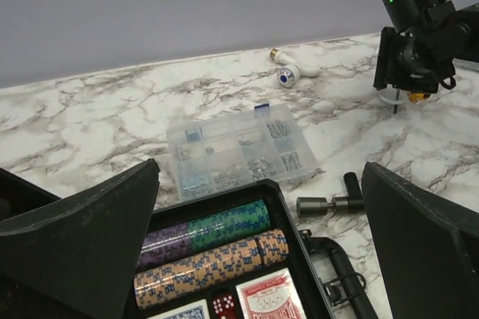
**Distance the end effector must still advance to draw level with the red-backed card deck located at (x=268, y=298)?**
1.8 centimetres

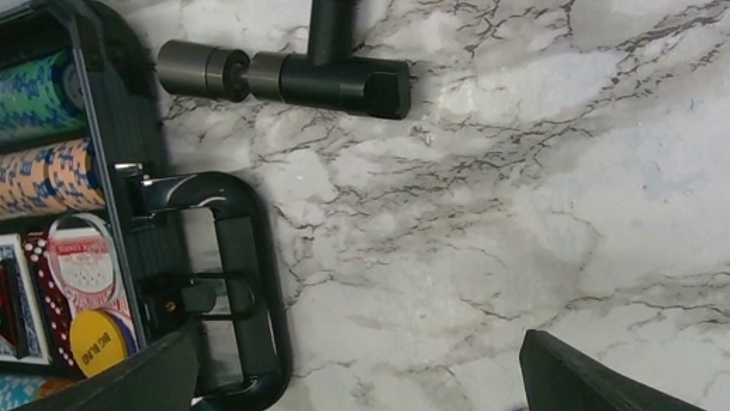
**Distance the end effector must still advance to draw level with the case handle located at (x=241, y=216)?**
12.7 centimetres

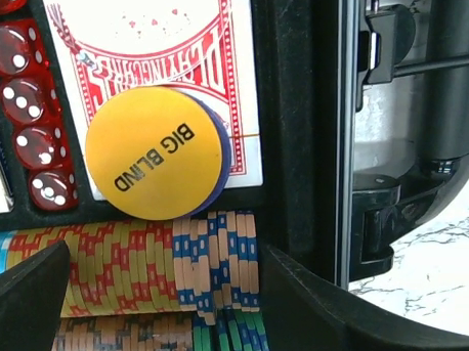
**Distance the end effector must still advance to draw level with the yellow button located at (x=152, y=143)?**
2.2 centimetres

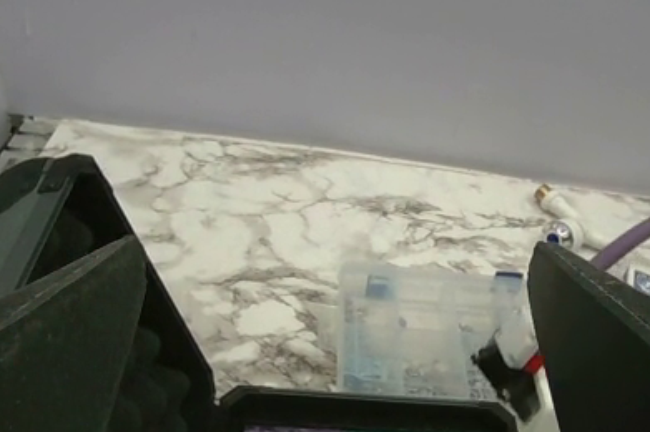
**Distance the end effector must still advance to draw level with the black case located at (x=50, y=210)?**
9.4 centimetres

